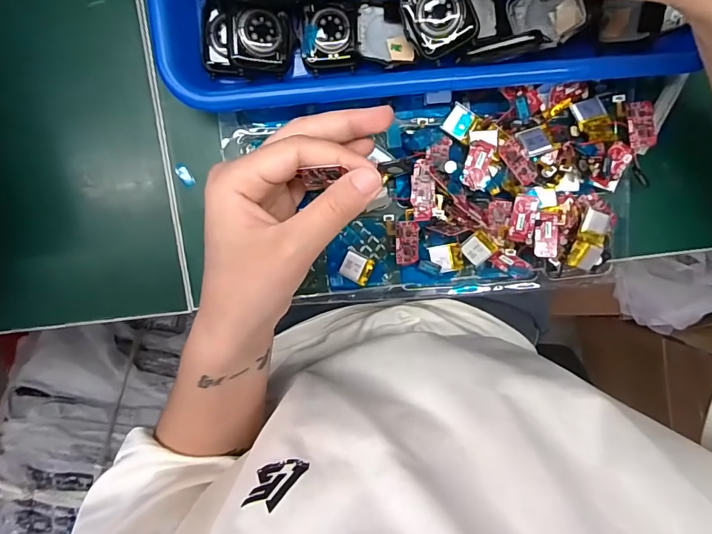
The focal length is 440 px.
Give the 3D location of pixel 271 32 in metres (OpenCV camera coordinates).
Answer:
(-0.048, -0.133, 0.251)

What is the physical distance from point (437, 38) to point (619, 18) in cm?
11.2

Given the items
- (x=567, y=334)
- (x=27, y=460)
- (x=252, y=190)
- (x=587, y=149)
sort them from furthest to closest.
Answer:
(x=567, y=334) > (x=27, y=460) > (x=587, y=149) > (x=252, y=190)

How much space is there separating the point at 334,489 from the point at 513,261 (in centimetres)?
18.2

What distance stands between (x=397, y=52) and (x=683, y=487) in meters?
0.273

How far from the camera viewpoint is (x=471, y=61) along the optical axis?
24.6cm

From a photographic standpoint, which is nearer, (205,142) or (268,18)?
(268,18)

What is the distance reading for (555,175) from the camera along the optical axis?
0.279 metres

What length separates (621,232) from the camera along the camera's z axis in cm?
29.7

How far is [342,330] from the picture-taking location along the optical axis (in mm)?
443

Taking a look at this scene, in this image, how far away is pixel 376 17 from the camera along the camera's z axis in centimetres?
26.2

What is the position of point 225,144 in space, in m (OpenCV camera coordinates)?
(-0.082, -0.077, 0.279)

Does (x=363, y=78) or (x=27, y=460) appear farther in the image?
(x=27, y=460)

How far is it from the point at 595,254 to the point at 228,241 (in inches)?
9.48

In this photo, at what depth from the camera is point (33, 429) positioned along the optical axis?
650mm

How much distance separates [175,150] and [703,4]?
291 millimetres

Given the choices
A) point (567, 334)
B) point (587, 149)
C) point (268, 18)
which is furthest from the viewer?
point (567, 334)

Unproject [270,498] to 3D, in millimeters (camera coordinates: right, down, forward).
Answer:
(-43, 117, 223)

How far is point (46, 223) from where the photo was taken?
0.385m

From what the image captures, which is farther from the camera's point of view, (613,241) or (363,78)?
(613,241)

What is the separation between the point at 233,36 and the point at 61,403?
661 mm

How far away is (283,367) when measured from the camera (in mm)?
437

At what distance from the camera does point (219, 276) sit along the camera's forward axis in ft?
0.708
